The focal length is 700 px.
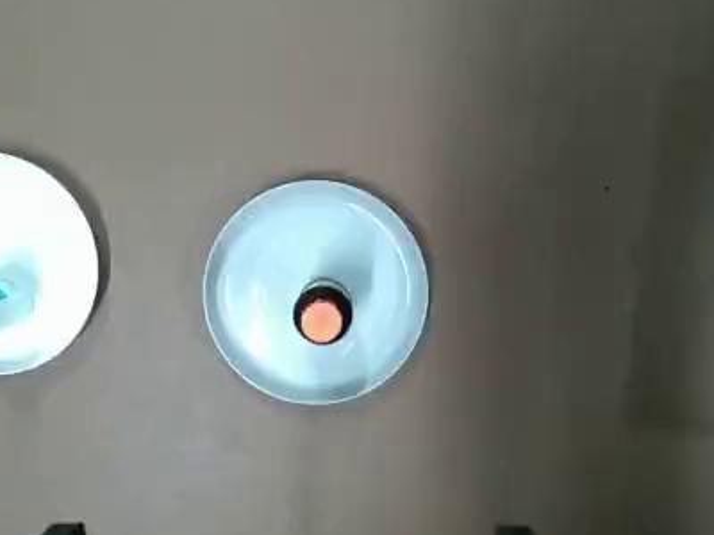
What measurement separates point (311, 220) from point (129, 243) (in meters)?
0.154

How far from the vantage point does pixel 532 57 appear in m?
0.577

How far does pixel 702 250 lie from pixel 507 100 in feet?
0.679

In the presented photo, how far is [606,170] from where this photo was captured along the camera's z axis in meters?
0.584

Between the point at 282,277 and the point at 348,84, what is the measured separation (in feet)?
0.545

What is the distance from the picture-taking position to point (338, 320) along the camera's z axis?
48.4cm

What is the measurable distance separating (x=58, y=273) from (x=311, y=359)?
0.729ft

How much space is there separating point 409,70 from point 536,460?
349 millimetres

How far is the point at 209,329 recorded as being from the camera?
1.857 feet

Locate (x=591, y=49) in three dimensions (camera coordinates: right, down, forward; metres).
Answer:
(0.189, -0.176, 0.578)

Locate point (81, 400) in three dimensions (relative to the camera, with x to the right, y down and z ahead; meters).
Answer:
(-0.239, 0.115, 0.585)

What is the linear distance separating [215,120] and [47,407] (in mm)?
286

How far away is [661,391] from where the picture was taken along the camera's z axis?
59.8cm

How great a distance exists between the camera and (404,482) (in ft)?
1.960

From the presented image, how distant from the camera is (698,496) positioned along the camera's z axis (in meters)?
0.605

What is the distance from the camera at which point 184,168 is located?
57.4 cm

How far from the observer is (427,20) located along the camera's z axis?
22.54 inches

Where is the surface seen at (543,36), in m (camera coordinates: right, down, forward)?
(0.150, -0.186, 0.576)
